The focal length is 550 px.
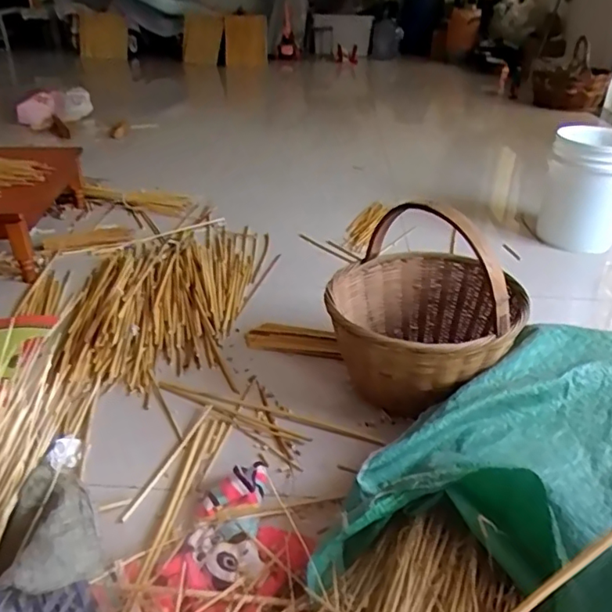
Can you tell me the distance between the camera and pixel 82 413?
1.210 metres

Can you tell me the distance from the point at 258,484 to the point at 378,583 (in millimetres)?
319

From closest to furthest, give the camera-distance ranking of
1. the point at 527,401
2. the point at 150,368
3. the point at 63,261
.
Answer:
the point at 527,401, the point at 150,368, the point at 63,261

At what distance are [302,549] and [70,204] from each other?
1698 mm

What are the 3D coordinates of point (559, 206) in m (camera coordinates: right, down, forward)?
(0.912, -0.358, 1.985)

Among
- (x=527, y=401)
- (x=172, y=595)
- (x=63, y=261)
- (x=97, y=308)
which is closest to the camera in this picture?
(x=172, y=595)

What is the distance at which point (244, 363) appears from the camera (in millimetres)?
1397

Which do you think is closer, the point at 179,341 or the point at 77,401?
the point at 77,401

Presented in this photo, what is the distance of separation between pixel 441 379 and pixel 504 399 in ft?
0.417

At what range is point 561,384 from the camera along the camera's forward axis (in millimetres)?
1035

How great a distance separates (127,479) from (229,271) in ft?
2.737

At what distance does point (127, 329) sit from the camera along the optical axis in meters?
1.420

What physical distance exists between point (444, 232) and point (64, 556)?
165.0 cm

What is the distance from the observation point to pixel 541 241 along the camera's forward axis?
2.095 m

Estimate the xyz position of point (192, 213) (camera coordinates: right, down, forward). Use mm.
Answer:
(-456, -371, 2214)

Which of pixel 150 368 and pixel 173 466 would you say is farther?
pixel 150 368

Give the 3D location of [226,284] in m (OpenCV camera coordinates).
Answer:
(-0.250, -0.068, 1.737)

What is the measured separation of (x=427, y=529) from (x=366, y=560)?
10.3 cm

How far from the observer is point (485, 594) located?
731 mm

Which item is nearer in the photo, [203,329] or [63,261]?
[203,329]

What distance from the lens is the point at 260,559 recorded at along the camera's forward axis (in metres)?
0.890

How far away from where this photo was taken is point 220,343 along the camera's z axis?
1449mm

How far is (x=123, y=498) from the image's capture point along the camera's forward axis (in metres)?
1.008
